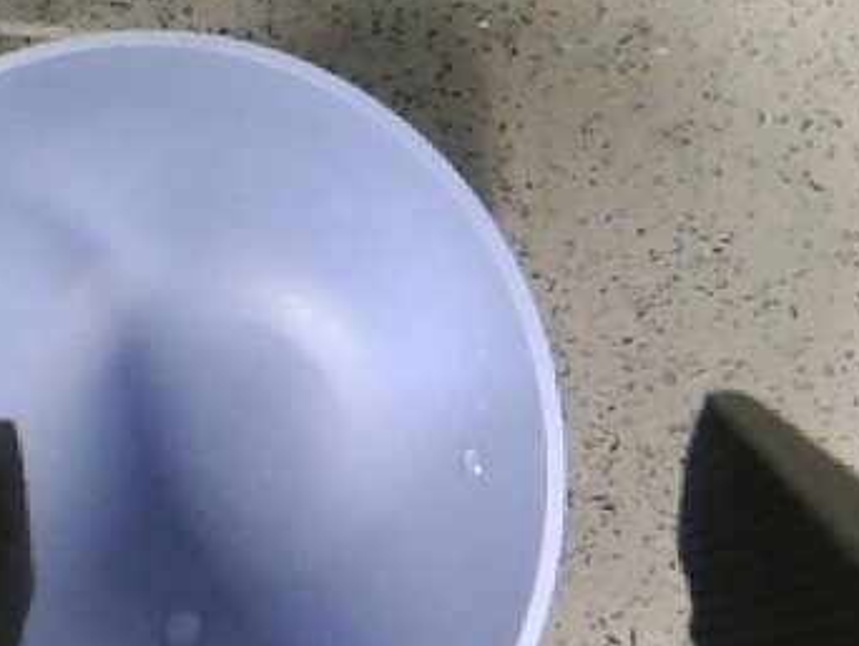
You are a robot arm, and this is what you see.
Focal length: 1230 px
how far till the fingertips are even with the small droplet seen at (182, 629)
Give it in centimeters. Answer in JSON.
=> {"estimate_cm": 10.1}
For a straight-on approach to the small droplet seen at (182, 629), what lateral and vertical repositioning does the gripper need first? Give it in centimeters. Answer in JSON. Count right and up as positive.
=> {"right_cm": -3.5, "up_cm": -10.4}
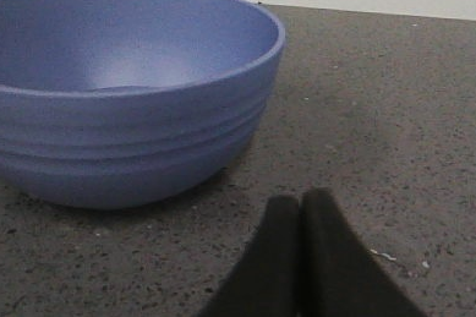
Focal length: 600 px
how far till the fingertips are even with the light-blue ribbed bowl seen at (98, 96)
Give it in centimeters. Answer in JSON.
=> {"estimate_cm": 8.4}
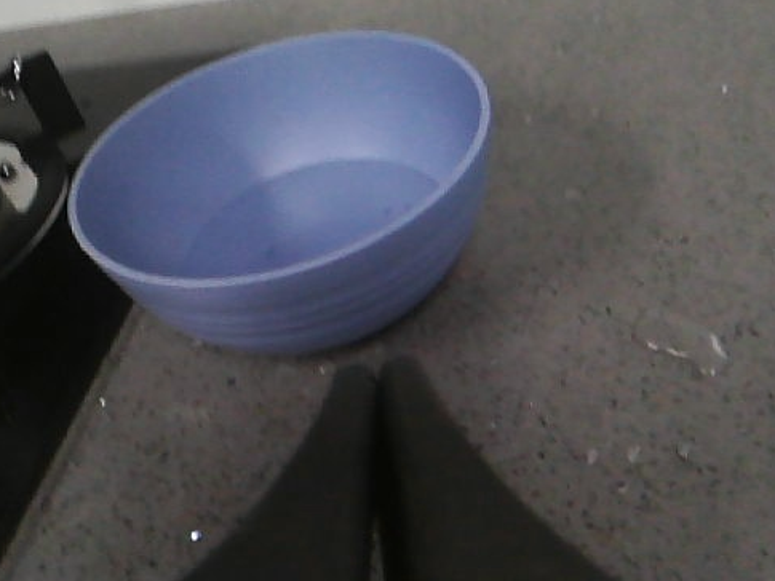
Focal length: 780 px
how far till the fingertips are even with the light-blue ribbed bowl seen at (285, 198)
Give it in centimeters. Answer in JSON.
=> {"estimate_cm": 21.7}
